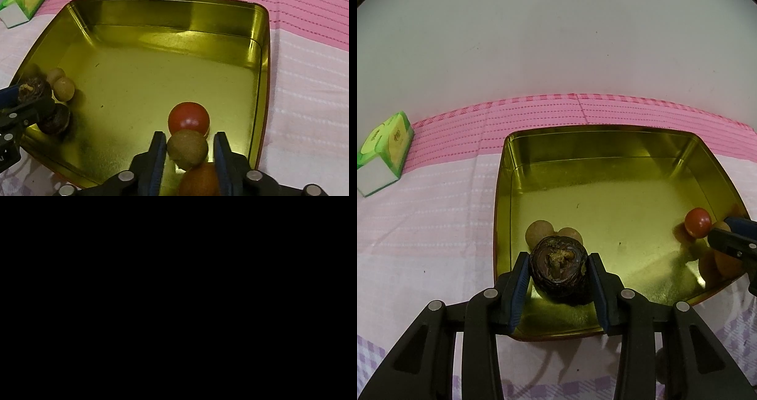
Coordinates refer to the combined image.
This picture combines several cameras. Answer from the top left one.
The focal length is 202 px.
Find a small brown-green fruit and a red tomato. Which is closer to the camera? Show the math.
Small brown-green fruit: at (187, 147), depth ~ 11.3 cm
Red tomato: at (189, 118), depth ~ 13.9 cm
Compare the depths: 11.3 < 13.9
Closer: small brown-green fruit
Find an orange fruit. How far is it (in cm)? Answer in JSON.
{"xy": [200, 194], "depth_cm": 9.8}
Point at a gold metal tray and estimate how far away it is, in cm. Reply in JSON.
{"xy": [164, 18], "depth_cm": 21.0}
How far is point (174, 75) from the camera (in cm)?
19.1
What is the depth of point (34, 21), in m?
0.29
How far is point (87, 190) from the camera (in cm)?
7.2
